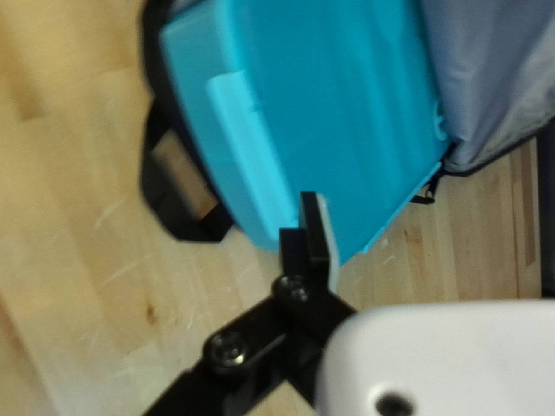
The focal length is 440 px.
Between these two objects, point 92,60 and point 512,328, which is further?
point 92,60

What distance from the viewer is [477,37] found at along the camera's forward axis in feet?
1.044

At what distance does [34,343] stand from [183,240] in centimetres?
13.0

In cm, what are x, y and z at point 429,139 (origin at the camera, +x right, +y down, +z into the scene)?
(12.4, -5.6, 35.5)

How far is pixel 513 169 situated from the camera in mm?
632

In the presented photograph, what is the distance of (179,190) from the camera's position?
0.351 metres

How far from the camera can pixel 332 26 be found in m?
0.266

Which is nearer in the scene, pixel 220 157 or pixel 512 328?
pixel 512 328

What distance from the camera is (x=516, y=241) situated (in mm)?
667

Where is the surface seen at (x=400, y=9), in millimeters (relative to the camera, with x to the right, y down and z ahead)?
(88, -142, 312)

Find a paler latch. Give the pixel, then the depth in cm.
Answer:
[243,129], 23.5 cm

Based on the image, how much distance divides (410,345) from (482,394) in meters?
0.012

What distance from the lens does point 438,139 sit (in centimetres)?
36.3

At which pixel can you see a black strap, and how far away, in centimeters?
(181,225), 34.9 centimeters

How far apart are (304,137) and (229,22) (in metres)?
0.077

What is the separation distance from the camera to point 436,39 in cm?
32.5

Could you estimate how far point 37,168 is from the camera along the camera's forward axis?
29.9cm

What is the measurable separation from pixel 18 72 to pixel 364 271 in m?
0.379

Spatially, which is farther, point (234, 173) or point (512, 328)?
point (234, 173)
